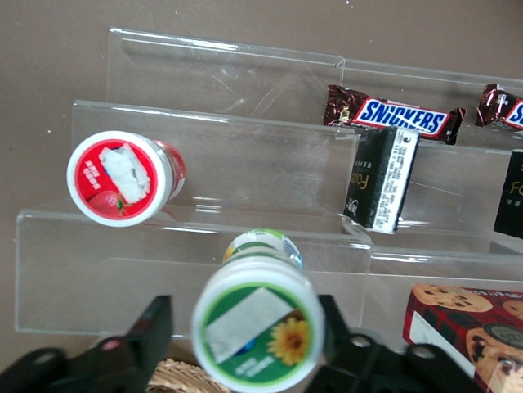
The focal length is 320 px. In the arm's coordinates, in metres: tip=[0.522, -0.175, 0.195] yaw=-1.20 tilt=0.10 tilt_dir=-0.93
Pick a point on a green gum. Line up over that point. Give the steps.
Green gum: at (257, 323)
Where the gripper would land: (245, 305)
Offset right in the picture ~ 0.004 m
Offset up in the picture ~ 0.006 m, ignoring height (the point only appears below the landing spot because of the viewpoint)
Picture right, in the arm's axes = (cos(yaw), sin(yaw)) = (cos(-1.20), sin(-1.20)) = (0.362, -0.932)
Picture up, in the arm's axes = (-sin(yaw), cos(yaw)) = (0.932, 0.362)
Move = offset right * picture right + offset up * picture up = 0.004 * (0.362, -0.932) + 0.006 * (0.932, 0.362) = (0.007, -0.002) m
Goal = tip + move = (0.522, -0.175) + (0.007, -0.002) = (0.529, -0.177) m
Distance to move = sqrt(0.007**2 + (-0.002)**2) = 0.007 m
Already lined up (within 0.02 m)? 0.007 < 0.02, so yes
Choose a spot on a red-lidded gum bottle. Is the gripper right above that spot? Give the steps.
Red-lidded gum bottle: at (120, 178)
Where the gripper would land: (245, 305)
Offset right in the picture ~ -0.067 m
Offset up in the picture ~ 0.064 m
Picture right, in the arm's axes = (cos(yaw), sin(yaw)) = (cos(-1.20), sin(-1.20)) = (0.362, -0.932)
Picture up, in the arm's axes = (-sin(yaw), cos(yaw)) = (0.932, 0.362)
Move = offset right * picture right + offset up * picture up = -0.067 * (0.362, -0.932) + 0.064 * (0.932, 0.362) = (0.035, 0.086) m
Goal = tip + move = (0.522, -0.175) + (0.035, 0.086) = (0.557, -0.089) m
Distance to move = sqrt(0.035**2 + 0.086**2) = 0.093 m
Lined up (within 0.02 m)? 0.093 >= 0.02, so no
